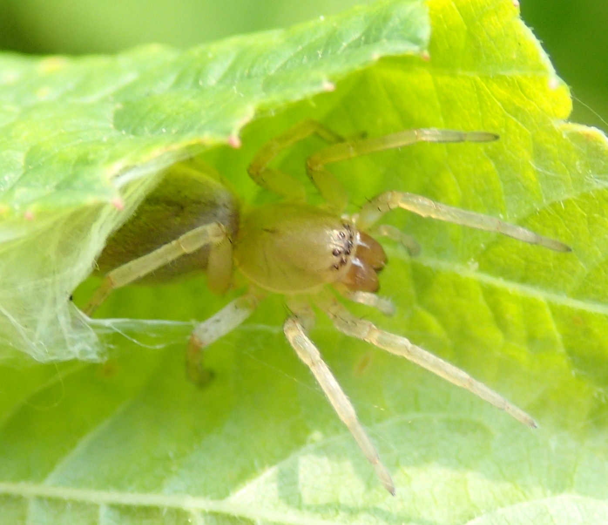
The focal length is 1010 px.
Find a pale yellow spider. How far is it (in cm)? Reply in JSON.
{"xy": [292, 255], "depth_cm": 3.1}
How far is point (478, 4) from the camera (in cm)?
2.5
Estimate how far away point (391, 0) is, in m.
0.024
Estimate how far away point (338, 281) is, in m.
0.031
